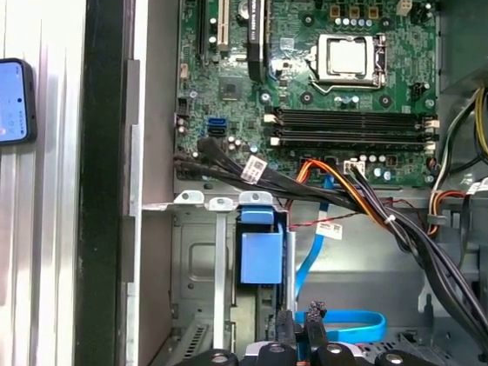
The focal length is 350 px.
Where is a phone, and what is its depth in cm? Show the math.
Position in the image: (13, 98)
Endpoints: (18, 58), (18, 143)
Apparent span = 143 - 58 = 85 px
True span ≈ 7.9 cm
Distance = focal length × true span / apparent span = 350 × 7.9 / 85 = 32.5 cm
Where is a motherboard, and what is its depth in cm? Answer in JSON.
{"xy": [331, 81], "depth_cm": 32.0}
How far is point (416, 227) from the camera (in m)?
0.265
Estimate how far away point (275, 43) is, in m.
0.322
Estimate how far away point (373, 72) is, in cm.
32.2
